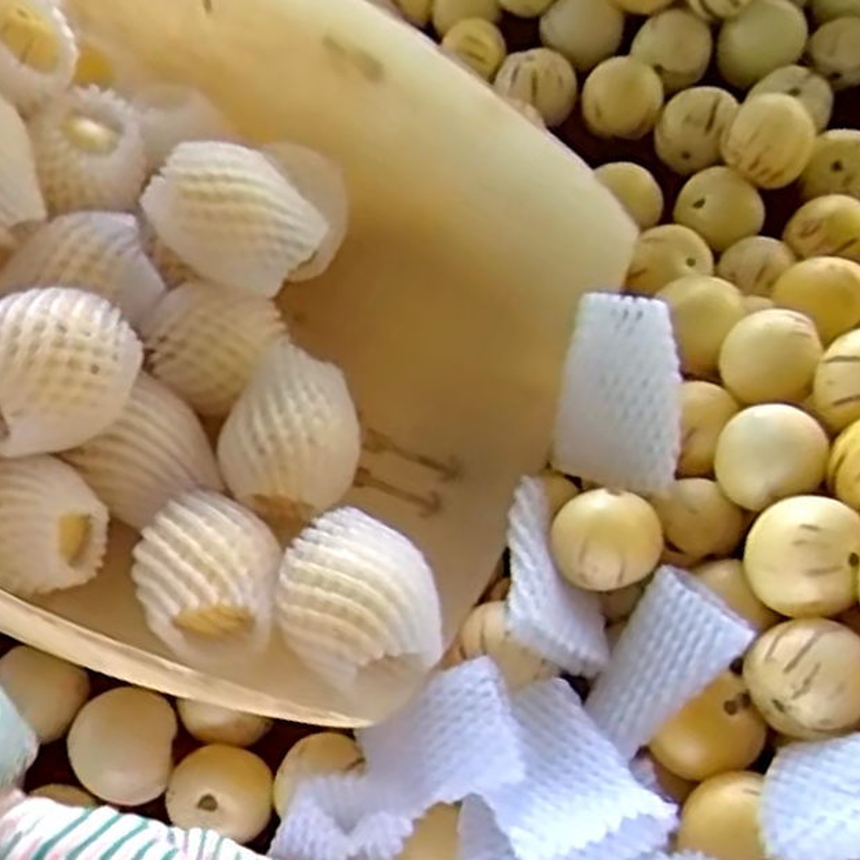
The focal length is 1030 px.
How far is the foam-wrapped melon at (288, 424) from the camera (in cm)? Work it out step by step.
Edge pixels: (336, 368), (255, 512)
Physical span ≈ 7.5 cm
Span in pixels = √((336 - 255)² + (512 - 368)²) = 165 px
Depth = focal length × physical span / span in pixels = 1030 × 7.5 / 165 = 46.8 cm
